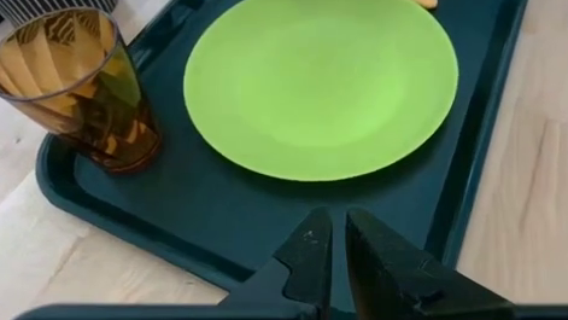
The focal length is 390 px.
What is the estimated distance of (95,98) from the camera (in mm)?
276

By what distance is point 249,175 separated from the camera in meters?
0.328

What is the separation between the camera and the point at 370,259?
7.9 cm

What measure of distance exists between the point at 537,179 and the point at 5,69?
0.400m

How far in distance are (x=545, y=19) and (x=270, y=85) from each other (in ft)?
0.947

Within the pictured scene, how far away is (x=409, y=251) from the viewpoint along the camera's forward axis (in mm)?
76

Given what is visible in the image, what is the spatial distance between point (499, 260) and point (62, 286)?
1.066ft

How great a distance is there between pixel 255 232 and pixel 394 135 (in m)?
0.136

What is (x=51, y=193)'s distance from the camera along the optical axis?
33.8cm

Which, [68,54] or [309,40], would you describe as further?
[309,40]

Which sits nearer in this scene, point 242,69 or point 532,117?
point 532,117

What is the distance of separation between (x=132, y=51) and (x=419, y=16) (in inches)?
11.68

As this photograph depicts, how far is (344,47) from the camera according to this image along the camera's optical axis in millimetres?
383

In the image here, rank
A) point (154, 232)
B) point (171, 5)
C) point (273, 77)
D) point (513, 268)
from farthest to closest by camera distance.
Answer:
point (171, 5), point (273, 77), point (154, 232), point (513, 268)

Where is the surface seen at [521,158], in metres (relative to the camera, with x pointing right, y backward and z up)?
(0.190, -0.302, 0.001)

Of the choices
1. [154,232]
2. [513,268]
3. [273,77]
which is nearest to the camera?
[513,268]

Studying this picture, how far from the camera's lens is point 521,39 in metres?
0.370

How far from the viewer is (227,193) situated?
0.322 m

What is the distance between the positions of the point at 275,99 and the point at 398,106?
0.110 m

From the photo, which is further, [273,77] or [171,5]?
[171,5]

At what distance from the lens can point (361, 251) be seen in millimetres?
85

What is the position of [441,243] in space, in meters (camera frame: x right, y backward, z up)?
(0.110, -0.267, -0.058)

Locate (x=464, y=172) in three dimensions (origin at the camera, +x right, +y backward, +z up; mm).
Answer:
(140, -294, -9)
